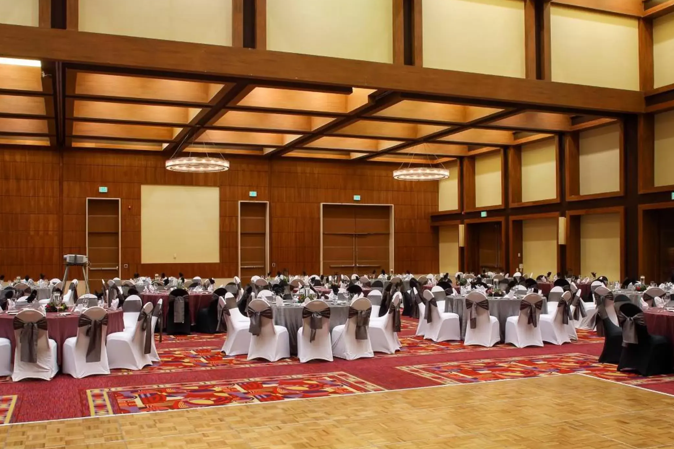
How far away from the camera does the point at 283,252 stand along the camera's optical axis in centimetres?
2312

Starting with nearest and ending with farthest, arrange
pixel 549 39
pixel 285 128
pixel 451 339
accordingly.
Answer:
pixel 451 339
pixel 549 39
pixel 285 128

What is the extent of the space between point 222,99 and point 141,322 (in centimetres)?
549

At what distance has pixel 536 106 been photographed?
14.2 m

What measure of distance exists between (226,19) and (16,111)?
6318 mm

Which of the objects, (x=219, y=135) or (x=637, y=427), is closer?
(x=637, y=427)

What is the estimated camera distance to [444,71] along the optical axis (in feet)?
42.7

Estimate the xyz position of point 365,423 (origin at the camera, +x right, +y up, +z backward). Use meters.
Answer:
(0.27, -1.84, -6.34)

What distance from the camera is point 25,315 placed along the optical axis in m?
8.24

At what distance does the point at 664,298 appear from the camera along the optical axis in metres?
10.4

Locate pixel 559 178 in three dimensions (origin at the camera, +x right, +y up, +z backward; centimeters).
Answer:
(629, 132, -1904)

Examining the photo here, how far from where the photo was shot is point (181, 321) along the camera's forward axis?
41.3ft

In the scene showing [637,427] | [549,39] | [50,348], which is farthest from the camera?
[549,39]

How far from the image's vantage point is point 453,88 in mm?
13093

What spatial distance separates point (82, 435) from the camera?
5879 millimetres

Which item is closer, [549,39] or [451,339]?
[451,339]

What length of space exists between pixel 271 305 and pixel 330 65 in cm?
468

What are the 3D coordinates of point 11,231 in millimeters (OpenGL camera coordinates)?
(-9755, -185, -20086)

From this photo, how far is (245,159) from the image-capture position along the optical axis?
73.9 ft

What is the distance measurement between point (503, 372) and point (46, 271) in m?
15.8

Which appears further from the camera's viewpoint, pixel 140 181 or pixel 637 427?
pixel 140 181

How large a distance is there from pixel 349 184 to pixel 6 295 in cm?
1346

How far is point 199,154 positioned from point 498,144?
31.3ft
